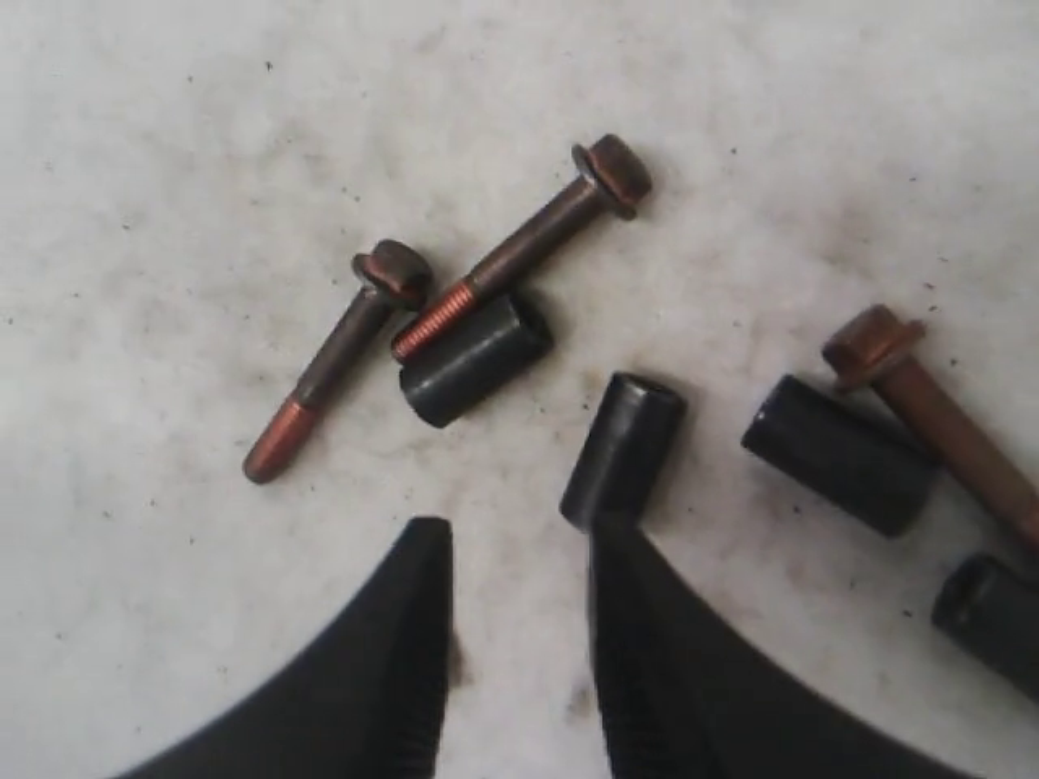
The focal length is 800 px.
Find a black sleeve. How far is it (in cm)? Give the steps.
Position in the image: (620, 450)
Edge pixels: (585, 442), (659, 472)
Span in pixels = √((659 - 585)² + (472 - 442)²) = 80 px
True span ≈ 1.7 cm
Distance = focal length × true span / span in pixels = 800 × 1.7 / 80 = 17.0 cm
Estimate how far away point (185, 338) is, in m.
0.221
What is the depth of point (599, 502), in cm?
16.9
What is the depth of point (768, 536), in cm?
17.2
